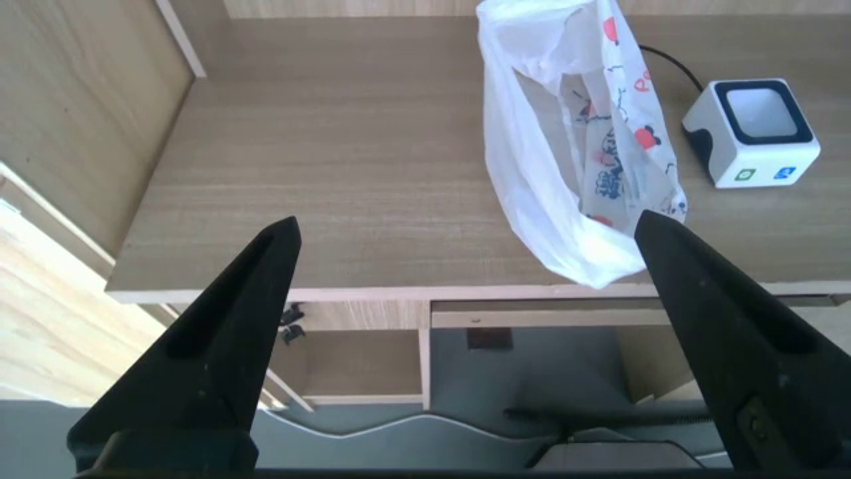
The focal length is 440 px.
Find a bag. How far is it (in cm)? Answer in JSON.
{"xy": [580, 159], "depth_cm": 52.1}
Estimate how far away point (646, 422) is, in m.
1.03
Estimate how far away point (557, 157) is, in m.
0.52
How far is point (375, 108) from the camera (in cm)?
57.1
